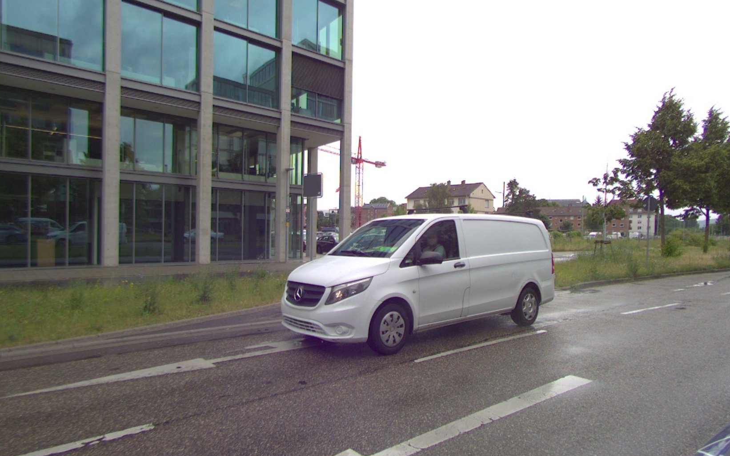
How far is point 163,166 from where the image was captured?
2040 cm

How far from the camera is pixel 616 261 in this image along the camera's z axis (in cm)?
1903

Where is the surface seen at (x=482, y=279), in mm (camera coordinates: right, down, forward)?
(1796, 761, 6789)

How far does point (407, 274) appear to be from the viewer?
5905 mm

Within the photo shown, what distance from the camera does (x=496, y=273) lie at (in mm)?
7012

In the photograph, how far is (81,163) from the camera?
18409 millimetres

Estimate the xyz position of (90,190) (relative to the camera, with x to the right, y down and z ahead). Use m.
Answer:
(-12.42, -1.63, 19.77)

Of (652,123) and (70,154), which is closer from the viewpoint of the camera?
(70,154)

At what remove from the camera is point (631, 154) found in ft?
92.6

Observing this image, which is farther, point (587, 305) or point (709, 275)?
point (709, 275)

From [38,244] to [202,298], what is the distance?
1281cm

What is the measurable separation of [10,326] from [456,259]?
21.6 feet

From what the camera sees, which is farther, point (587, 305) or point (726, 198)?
point (726, 198)

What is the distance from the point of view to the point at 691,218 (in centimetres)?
3610

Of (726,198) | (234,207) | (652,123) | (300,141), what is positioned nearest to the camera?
(234,207)

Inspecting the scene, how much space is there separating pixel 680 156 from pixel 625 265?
44.7 feet

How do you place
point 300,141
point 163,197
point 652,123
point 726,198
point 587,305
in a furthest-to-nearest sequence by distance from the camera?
point 726,198 > point 652,123 > point 300,141 > point 163,197 > point 587,305

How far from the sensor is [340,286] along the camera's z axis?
5675 mm

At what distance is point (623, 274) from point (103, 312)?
15926mm

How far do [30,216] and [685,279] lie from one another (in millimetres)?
24636

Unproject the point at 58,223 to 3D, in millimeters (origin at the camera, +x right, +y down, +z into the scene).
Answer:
(-12471, -166, 17723)

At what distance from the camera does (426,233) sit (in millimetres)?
6340

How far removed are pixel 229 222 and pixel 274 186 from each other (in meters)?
3.17
